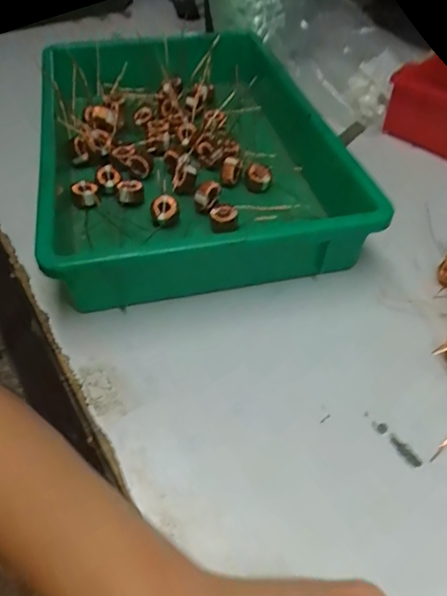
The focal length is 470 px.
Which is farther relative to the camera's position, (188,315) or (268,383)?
(188,315)

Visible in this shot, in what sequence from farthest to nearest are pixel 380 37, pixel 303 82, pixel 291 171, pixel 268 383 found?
pixel 380 37
pixel 303 82
pixel 291 171
pixel 268 383

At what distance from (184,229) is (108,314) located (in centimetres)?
10.9

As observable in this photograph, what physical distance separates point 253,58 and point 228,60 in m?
0.039

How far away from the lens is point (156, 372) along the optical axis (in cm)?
30.8

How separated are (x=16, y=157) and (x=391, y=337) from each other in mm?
395

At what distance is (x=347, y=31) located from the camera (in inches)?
24.32

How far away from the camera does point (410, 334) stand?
1.096ft

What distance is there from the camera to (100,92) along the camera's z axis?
0.507 m

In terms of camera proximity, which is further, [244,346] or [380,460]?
[244,346]

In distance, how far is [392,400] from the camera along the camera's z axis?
0.987 ft

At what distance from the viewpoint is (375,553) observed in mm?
240

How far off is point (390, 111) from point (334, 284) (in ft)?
0.794

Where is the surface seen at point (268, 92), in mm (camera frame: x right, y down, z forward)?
(49, -223, 511)

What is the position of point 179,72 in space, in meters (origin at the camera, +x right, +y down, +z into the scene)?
(-0.048, -0.245, 0.514)

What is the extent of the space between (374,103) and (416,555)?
0.460 m

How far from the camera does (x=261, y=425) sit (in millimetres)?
283

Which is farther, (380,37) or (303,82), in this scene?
(380,37)

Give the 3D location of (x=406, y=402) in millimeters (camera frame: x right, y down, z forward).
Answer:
(116, 66, 300)

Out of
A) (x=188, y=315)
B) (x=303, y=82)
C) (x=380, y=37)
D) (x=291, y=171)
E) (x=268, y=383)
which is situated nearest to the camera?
(x=268, y=383)

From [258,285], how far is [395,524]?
0.596ft

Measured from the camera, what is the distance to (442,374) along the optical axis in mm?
311

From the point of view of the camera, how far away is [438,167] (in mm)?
467
